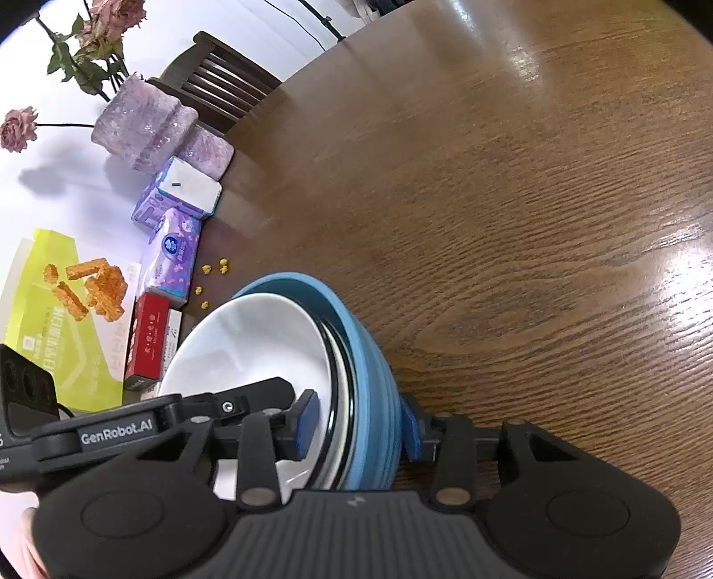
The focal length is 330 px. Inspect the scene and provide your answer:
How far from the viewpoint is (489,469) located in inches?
5.30

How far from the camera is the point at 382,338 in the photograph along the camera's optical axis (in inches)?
8.23

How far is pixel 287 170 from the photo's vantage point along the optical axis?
350 millimetres

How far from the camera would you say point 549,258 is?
0.16m

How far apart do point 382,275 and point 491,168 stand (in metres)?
0.11

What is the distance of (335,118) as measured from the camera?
33.2 cm

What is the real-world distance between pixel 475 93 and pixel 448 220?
0.458 feet

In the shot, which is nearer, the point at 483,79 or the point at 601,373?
the point at 601,373

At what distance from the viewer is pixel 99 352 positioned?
0.31 meters

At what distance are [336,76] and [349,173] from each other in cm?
23.7

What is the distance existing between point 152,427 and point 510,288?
0.19 metres

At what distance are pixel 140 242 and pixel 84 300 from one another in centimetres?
18.8

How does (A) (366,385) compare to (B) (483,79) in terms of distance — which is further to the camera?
(B) (483,79)

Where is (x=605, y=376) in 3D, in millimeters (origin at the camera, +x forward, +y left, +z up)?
(126, -120, -27)

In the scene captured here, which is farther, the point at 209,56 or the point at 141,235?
the point at 209,56

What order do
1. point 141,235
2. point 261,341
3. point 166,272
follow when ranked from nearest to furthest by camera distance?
1. point 261,341
2. point 166,272
3. point 141,235

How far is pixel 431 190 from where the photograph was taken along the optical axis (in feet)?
0.73

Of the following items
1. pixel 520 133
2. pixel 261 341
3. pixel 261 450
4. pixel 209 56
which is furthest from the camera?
pixel 209 56

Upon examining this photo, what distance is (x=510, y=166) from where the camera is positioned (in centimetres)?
18.9

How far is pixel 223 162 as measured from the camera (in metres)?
0.47

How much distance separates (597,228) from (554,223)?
2.7 centimetres

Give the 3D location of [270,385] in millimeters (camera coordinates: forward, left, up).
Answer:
(157, 43, -31)

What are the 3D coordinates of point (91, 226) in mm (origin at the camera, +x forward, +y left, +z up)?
(377, 414, 149)
